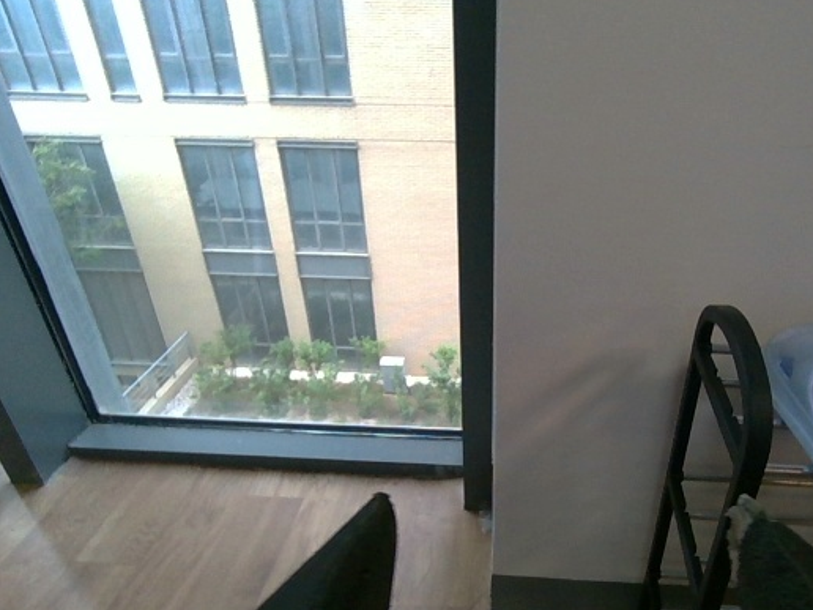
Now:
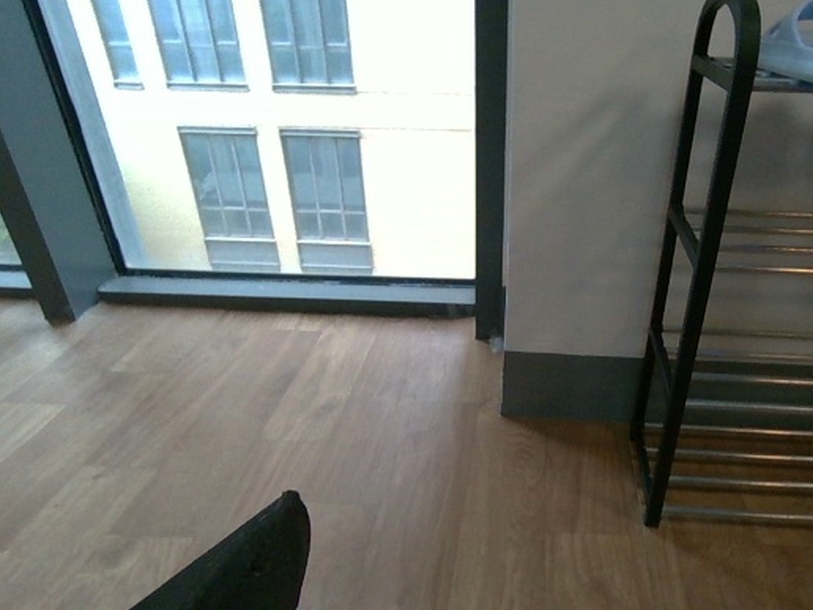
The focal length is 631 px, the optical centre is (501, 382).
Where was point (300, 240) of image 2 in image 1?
[297, 251]
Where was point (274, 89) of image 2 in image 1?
[272, 100]
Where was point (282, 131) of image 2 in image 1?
[280, 143]
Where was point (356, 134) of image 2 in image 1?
[355, 146]
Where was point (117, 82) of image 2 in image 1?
[114, 95]
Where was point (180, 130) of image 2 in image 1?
[177, 141]
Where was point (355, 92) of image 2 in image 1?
[353, 103]
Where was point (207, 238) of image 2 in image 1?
[204, 250]
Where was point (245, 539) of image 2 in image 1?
on the gripper
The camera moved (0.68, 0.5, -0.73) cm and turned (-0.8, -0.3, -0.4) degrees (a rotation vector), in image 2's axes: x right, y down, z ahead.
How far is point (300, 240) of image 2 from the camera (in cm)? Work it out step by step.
Same point in image 1: (297, 251)
Lens distortion: small
Without the rotation = (297, 251) rotated by (0.8, 0.3, 0.4) degrees = (301, 241)
Shift in x = 301 - 300 = 1 px, too small to triangulate
Estimated depth ≈ 147.0 cm
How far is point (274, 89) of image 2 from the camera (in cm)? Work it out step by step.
Same point in image 1: (272, 100)
Lens distortion: small
Without the rotation = (272, 100) rotated by (0.8, 0.3, 0.4) degrees = (276, 88)
Shift in x = 276 - 274 = 2 px, too small to triangulate
Estimated depth ≈ 130.3 cm
